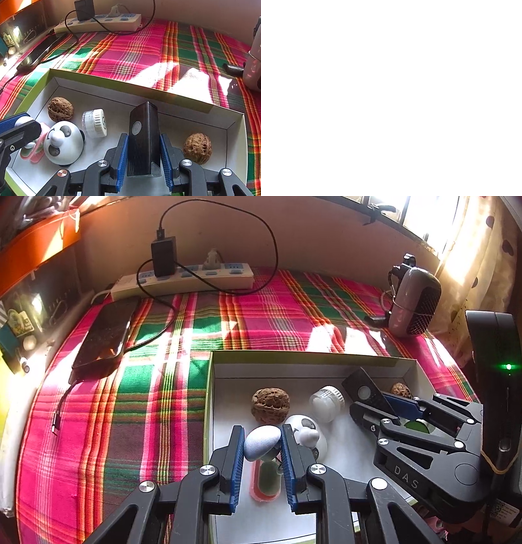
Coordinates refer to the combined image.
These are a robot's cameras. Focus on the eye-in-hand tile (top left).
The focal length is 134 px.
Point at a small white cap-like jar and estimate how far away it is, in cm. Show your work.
Pixel: (95, 122)
Opposite edges: (91, 110), (97, 138)
Apparent size = √((97 - 91)² + (138 - 110)²) = 29 px
Actual size ≈ 2.6 cm
Depth = focal length · actual size / apparent size = 134 · 2.6 / 29 = 12.0 cm
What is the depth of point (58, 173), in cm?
6.2
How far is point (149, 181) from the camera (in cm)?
10.6
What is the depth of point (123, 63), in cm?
19.9
